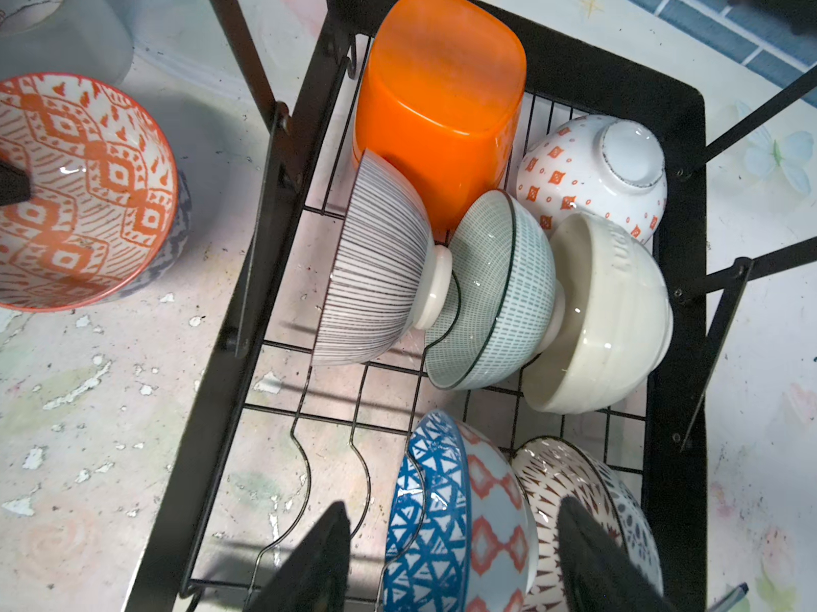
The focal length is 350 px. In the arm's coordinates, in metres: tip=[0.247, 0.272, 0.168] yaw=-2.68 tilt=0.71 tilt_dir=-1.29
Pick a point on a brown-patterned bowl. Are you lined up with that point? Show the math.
Brown-patterned bowl: at (561, 477)
Going straight down, the gripper lands at: (413, 454)
Offset right in the picture ≈ 0.074 m
Offset up in the picture ≈ -0.006 m
Picture right, in the arm's axes = (cos(yaw), sin(yaw)) = (cos(-2.68), sin(-2.68)) = (-0.895, -0.445)
Picture up, in the arm's axes = (-sin(yaw), cos(yaw)) = (0.445, -0.895)
Move = offset right · picture right + offset up · picture up = 0.074 · (-0.895, -0.445) + (-0.006) · (0.445, -0.895) = (-0.069, -0.028) m
New position = tip + move = (0.247, 0.272) + (-0.069, -0.028) = (0.178, 0.244) m
Length of the move = √((-0.069)² + (-0.028)²) = 0.074 m
Lined up (within 0.02 m)? 0.074 ≥ 0.02, so no
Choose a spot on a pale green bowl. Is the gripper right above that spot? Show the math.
Pale green bowl: at (503, 296)
Going straight down, the gripper lands at: (413, 454)
Offset right in the picture ≈ 0.032 m
Offset up in the picture ≈ 0.072 m
Picture right, in the arm's axes = (cos(yaw), sin(yaw)) = (cos(-2.68), sin(-2.68)) = (-0.895, -0.445)
Picture up, in the arm's axes = (-sin(yaw), cos(yaw)) = (0.445, -0.895)
Move = offset right · picture right + offset up · picture up = 0.032 · (-0.895, -0.445) + 0.072 · (0.445, -0.895) = (0.003, -0.079) m
New position = tip + move = (0.247, 0.272) + (0.003, -0.079) = (0.250, 0.193) m
Length of the move = √(0.003² + (-0.079)²) = 0.079 m
Lined up (within 0.02 m)? 0.079 ≥ 0.02, so no
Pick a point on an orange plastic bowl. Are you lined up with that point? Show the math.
Orange plastic bowl: at (438, 101)
Going straight down, the gripper lands at: (413, 454)
Offset right in the picture ≈ 0.005 m
Offset up in the picture ≈ 0.176 m
Picture right, in the arm's axes = (cos(yaw), sin(yaw)) = (cos(-2.68), sin(-2.68)) = (-0.895, -0.445)
Picture up, in the arm's axes = (-sin(yaw), cos(yaw)) = (0.445, -0.895)
Move = offset right · picture right + offset up · picture up = 0.005 · (-0.895, -0.445) + 0.176 · (0.445, -0.895) = (0.074, -0.160) m
New position = tip + move = (0.247, 0.272) + (0.074, -0.160) = (0.321, 0.112) m
Length of the move = √(0.074² + (-0.160)²) = 0.176 m
Lined up (within 0.02 m)? 0.176 ≥ 0.02, so no
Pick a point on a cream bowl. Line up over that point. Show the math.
Cream bowl: at (609, 317)
Going straight down, the gripper lands at: (413, 454)
Offset right in the picture ≈ 0.084 m
Offset up in the picture ≈ 0.065 m
Picture right, in the arm's axes = (cos(yaw), sin(yaw)) = (cos(-2.68), sin(-2.68)) = (-0.895, -0.445)
Picture up, in the arm's axes = (-sin(yaw), cos(yaw)) = (0.445, -0.895)
Move = offset right · picture right + offset up · picture up = 0.084 · (-0.895, -0.445) + 0.065 · (0.445, -0.895) = (-0.046, -0.096) m
New position = tip + move = (0.247, 0.272) + (-0.046, -0.096) = (0.201, 0.176) m
Length of the move = √((-0.046)² + (-0.096)²) = 0.106 m
Already lined up (within 0.02 m)? 0.106 ≥ 0.02, so no
